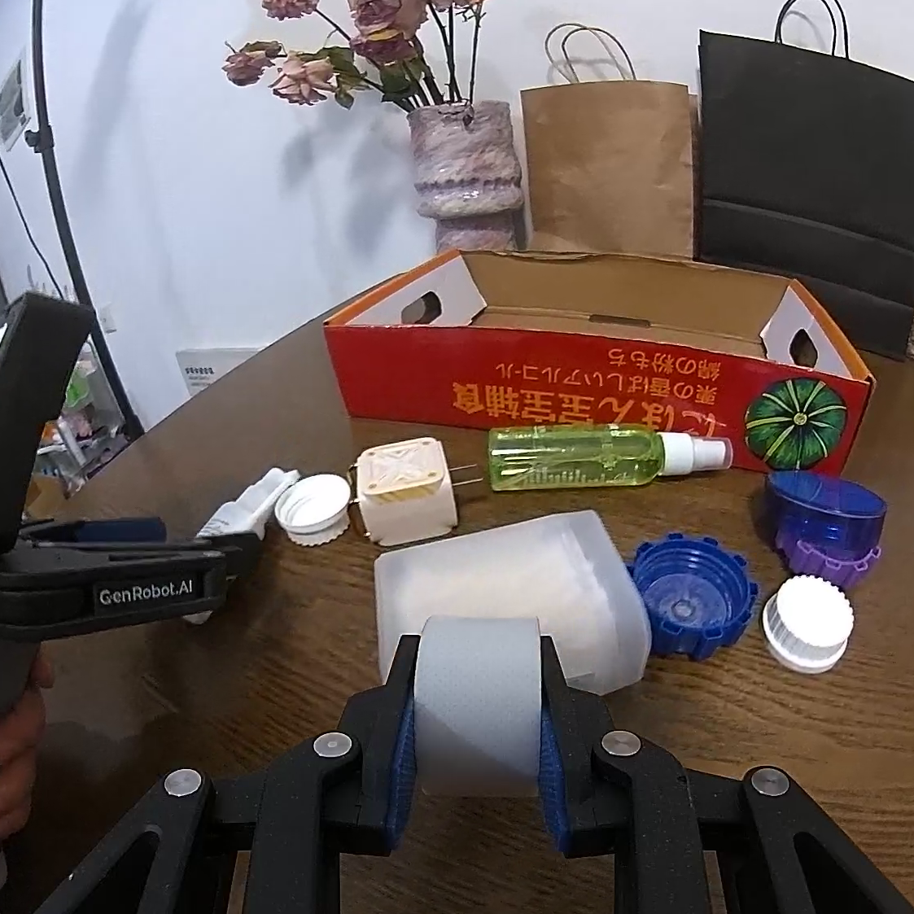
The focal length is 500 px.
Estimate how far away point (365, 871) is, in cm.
12.6
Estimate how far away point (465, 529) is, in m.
0.241
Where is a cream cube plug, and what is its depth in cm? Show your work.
Position in the image: (407, 496)
Edge pixels: (356, 503), (451, 483)
Apparent span = √((451 - 356)² + (503 - 483)²) = 97 px
Real span ≈ 4.4 cm
Distance = focal length × real span / apparent span = 500 × 4.4 / 97 = 22.7 cm
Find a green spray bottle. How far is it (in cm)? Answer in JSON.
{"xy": [582, 456], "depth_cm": 23.7}
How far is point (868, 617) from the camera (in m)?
0.171
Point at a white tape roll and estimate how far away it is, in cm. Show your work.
Position in the image: (476, 692)
Edge pixels: (413, 705), (540, 707)
Apparent span = √((540 - 413)² + (707 - 705)²) = 127 px
Real span ≈ 2.4 cm
Distance = focal length × real span / apparent span = 500 × 2.4 / 127 = 9.4 cm
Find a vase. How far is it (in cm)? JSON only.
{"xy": [464, 163], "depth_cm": 45.7}
